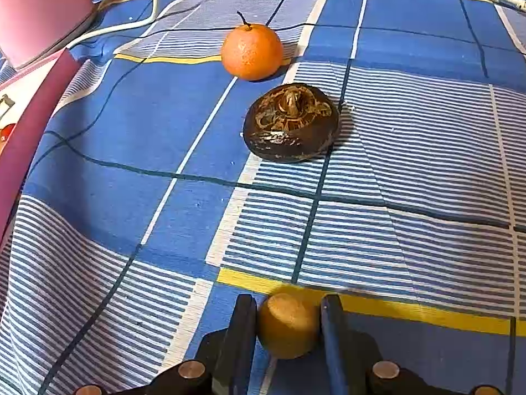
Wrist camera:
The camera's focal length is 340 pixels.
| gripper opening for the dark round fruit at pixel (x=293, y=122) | 4.7 centimetres |
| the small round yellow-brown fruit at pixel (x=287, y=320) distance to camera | 10.9 centimetres |
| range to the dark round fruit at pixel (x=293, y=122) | 15.5 centimetres |
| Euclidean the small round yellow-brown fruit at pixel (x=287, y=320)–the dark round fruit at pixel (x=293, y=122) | 9.0 centimetres |
